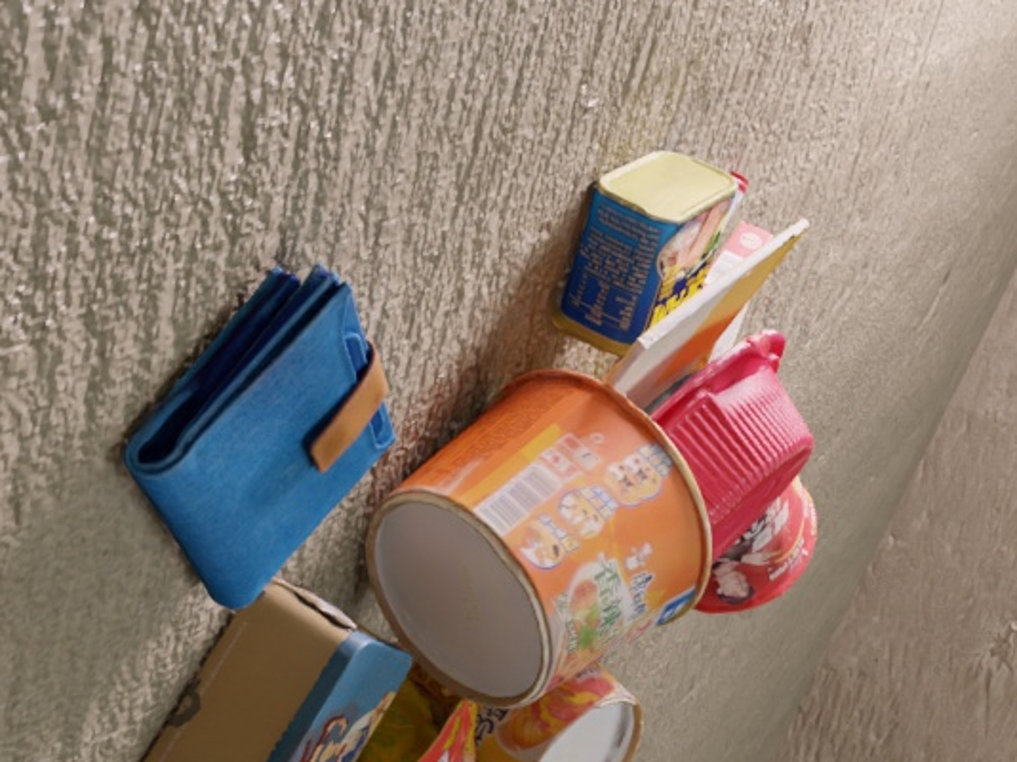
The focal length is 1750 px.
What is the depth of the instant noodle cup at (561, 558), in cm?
86.6
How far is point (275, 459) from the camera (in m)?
0.65
